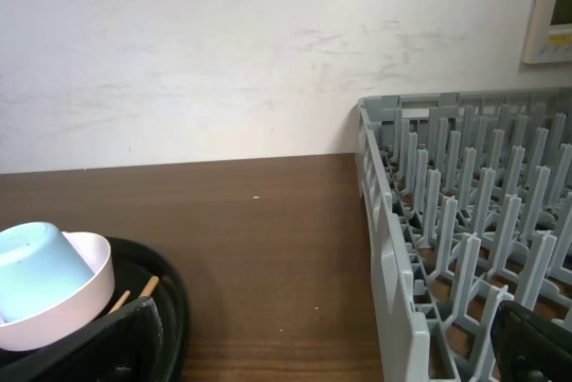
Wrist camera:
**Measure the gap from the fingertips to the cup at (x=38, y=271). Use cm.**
30.4 cm.

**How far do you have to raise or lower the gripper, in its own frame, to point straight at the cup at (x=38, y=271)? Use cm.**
10.9 cm down.

